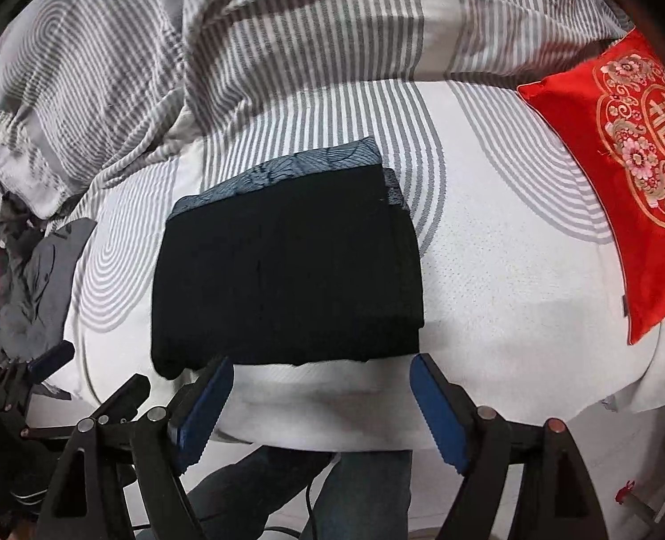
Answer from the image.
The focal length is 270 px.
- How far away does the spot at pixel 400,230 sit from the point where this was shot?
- Approximately 22.2 centimeters.
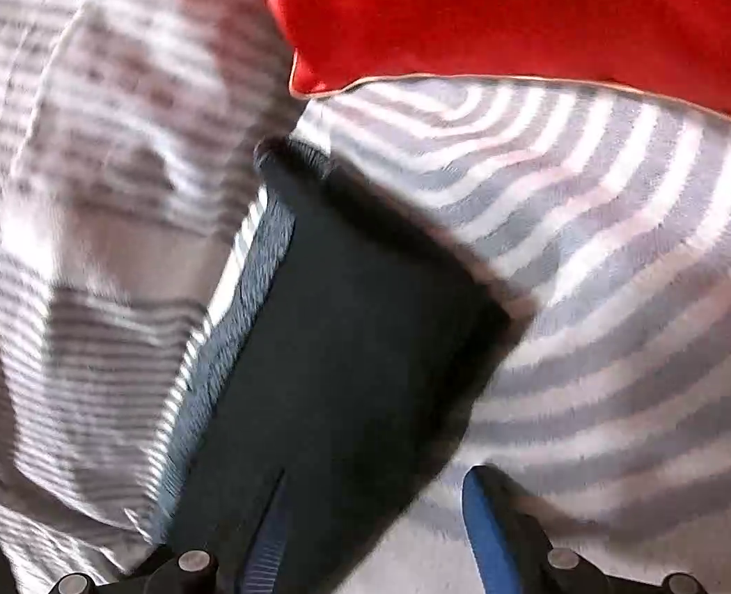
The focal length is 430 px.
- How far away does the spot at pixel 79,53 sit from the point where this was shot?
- Approximately 17.4 centimeters.
